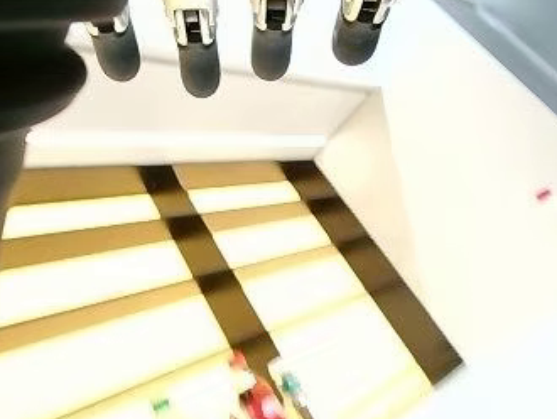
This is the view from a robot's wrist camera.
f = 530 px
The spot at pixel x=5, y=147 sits 0.060 m from the camera.
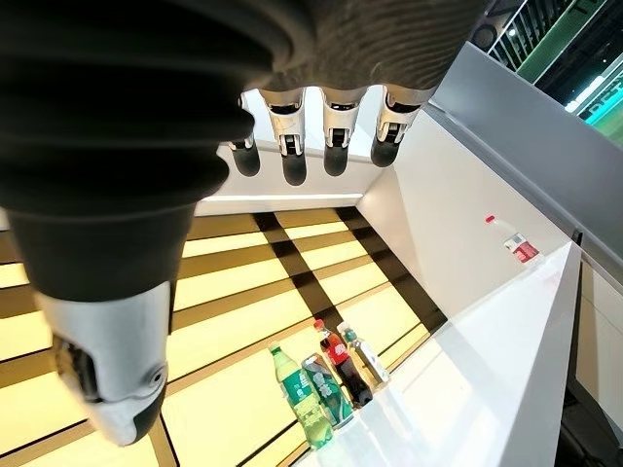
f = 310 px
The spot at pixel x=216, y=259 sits 0.902 m from the camera.
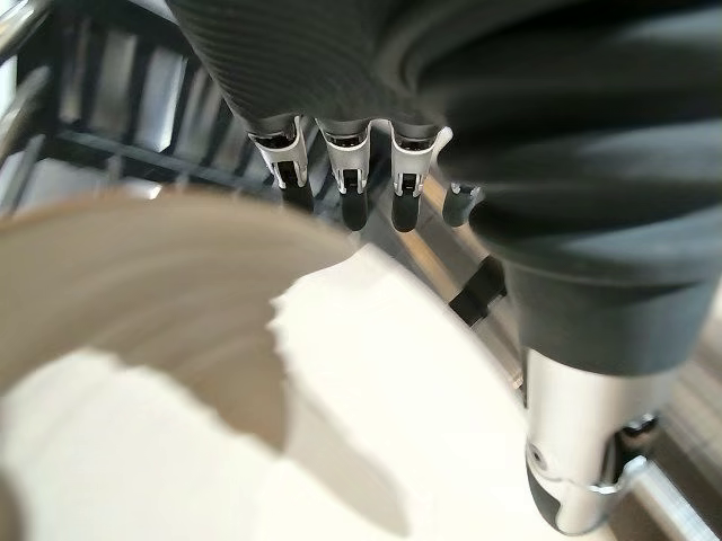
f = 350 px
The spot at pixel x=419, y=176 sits 0.176 m from the camera.
